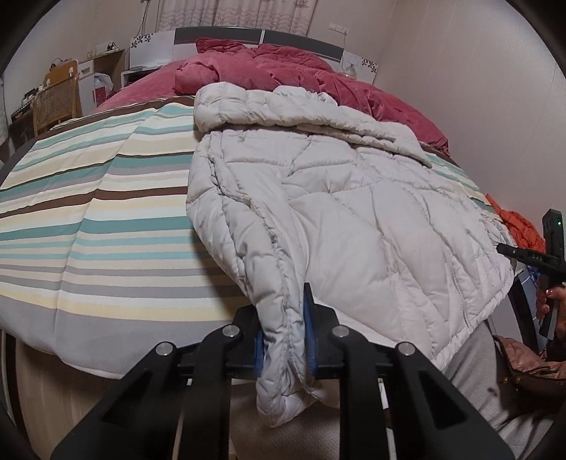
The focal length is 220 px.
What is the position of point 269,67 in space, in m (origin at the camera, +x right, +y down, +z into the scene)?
(-0.048, -0.677, 0.674)

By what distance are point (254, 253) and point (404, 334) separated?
0.105 meters

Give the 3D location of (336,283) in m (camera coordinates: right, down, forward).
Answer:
(0.032, 0.027, 0.122)

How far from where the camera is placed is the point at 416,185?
0.300 metres

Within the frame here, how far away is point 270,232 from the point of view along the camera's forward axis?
0.375 feet

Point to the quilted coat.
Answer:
[354, 219]

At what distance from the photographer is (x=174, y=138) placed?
30.0 cm

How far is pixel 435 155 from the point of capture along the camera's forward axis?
0.612 metres

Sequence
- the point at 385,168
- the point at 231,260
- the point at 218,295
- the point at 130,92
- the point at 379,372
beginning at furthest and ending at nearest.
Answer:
the point at 130,92 → the point at 385,168 → the point at 218,295 → the point at 231,260 → the point at 379,372

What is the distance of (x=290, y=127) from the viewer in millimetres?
324

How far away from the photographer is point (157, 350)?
61 mm

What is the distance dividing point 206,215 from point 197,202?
0.080 ft

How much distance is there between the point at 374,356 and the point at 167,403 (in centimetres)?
6.9

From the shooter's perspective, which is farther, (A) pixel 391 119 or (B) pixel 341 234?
(A) pixel 391 119

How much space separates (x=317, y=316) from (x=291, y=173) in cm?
17.6

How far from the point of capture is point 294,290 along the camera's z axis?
97 mm

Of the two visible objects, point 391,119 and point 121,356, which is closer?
point 121,356

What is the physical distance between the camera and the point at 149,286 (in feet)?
0.533
